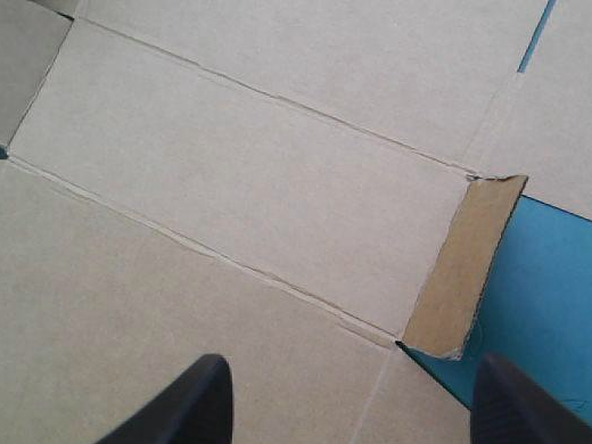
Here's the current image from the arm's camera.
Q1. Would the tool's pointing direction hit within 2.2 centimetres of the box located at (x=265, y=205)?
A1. Nope.

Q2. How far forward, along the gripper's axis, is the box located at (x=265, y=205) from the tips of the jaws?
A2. Approximately 0.213 metres.

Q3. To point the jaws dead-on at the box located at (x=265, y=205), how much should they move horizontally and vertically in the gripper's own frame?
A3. Left 0.047 metres, down 0.021 metres.

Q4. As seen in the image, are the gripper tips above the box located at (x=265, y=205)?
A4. Nope.

